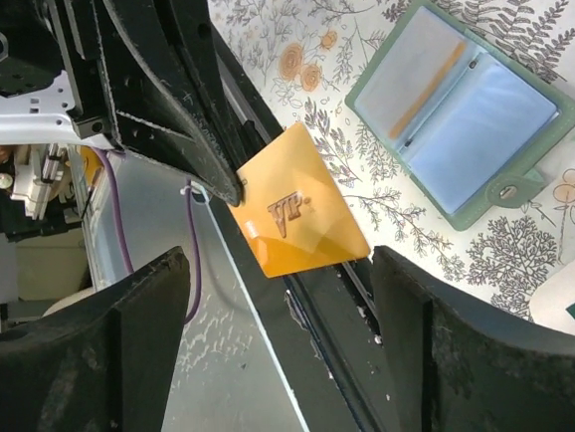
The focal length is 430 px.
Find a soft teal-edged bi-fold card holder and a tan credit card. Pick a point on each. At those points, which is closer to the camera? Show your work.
Soft teal-edged bi-fold card holder: at (462, 112), depth ≈ 29.1 cm
Tan credit card: at (294, 218), depth ≈ 17.7 cm
Comparison: 17.7 < 29.1
Closer: tan credit card
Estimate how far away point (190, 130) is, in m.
0.201
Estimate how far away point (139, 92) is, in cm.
21.6
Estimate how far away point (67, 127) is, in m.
0.431
